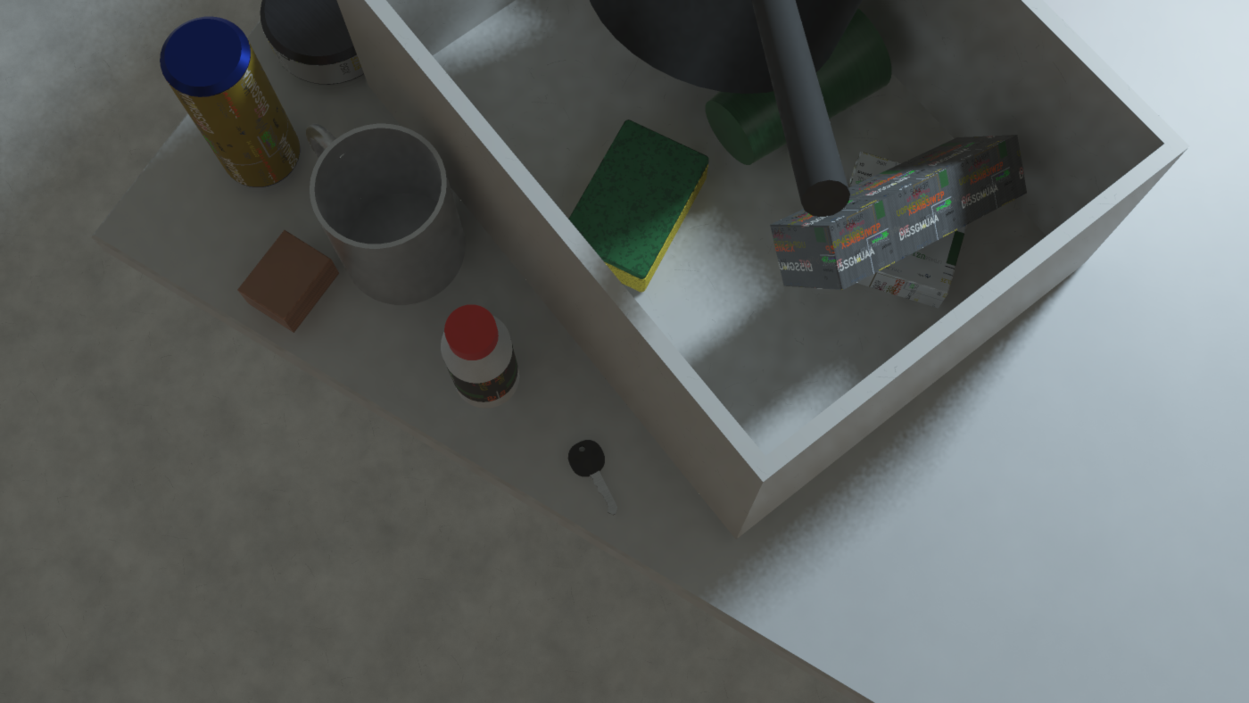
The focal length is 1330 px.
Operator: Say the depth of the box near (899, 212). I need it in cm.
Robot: about 75.6 centimeters
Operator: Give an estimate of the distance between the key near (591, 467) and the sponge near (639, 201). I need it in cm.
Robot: about 17.4 centimeters
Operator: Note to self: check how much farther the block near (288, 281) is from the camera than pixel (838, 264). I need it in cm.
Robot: about 11.9 centimeters
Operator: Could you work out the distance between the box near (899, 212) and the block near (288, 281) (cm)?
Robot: about 38.3 centimeters
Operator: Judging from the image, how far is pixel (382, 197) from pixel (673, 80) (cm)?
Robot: about 21.5 centimeters
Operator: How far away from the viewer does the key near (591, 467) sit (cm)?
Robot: about 83.6 centimeters
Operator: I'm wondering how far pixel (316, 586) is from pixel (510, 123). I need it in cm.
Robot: about 85.0 centimeters
